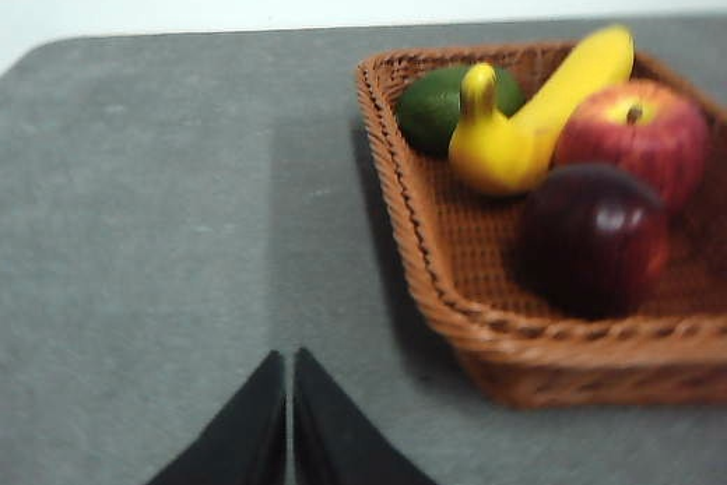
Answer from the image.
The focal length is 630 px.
Measured only along the gripper's pointing direction, how far away from the fingertips is the banana at (x=538, y=118)? (Unit: m)
0.250 m
Is the green fruit at (x=436, y=108) leftward or rightward of the gripper?
right
For alignment with the red apple at (x=632, y=132), how should the TCP move sideways and vertically in the tool frame? (Unit: m)
right 0.163 m / up 0.002 m
If the gripper moves 0.2 m in the direction it points, is it still short of the plum at (x=594, y=236), or not?
no
Hey, is the hand aimed at the plum at (x=594, y=236) to within about 0.05 m?
no
